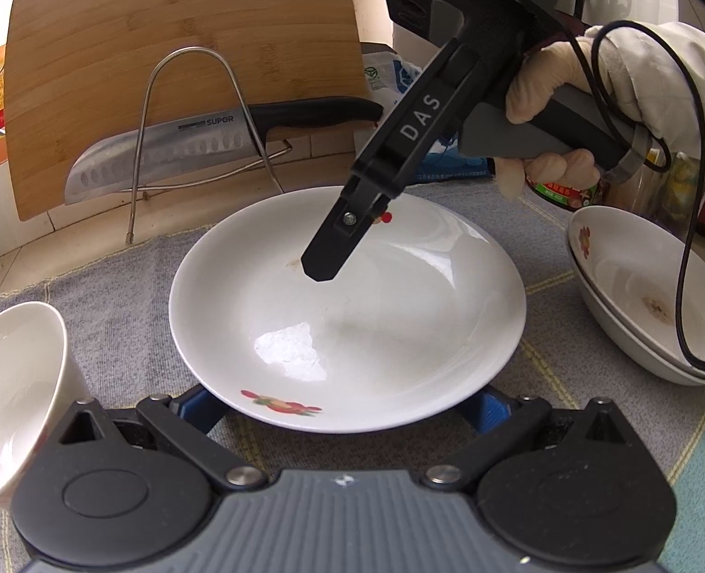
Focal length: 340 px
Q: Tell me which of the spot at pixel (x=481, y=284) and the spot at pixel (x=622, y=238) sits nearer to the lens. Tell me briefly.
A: Should be the spot at pixel (x=481, y=284).
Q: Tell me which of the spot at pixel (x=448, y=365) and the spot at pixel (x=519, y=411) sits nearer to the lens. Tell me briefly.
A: Should be the spot at pixel (x=519, y=411).
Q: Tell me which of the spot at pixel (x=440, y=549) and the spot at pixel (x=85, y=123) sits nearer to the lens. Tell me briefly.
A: Should be the spot at pixel (x=440, y=549).
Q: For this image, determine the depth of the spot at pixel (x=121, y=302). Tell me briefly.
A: That's 19.7 cm.
